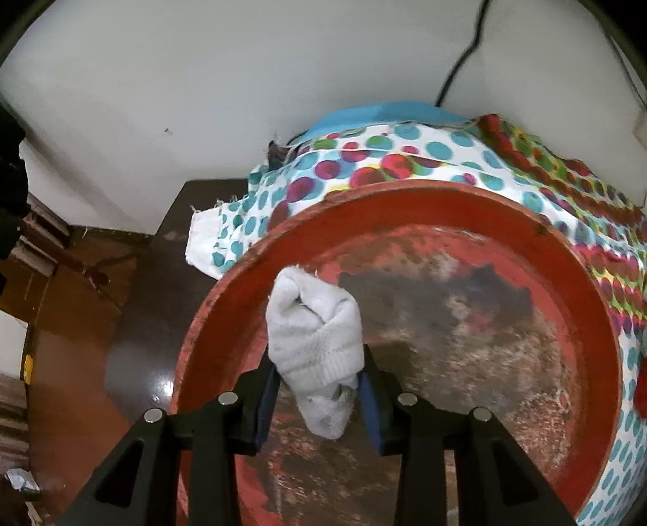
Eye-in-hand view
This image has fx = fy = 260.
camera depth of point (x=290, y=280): 11 centimeters.
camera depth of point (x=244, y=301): 16 centimeters.
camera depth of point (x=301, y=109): 30 centimeters.
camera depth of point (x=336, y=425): 10 centimeters.
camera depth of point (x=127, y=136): 38 centimeters.
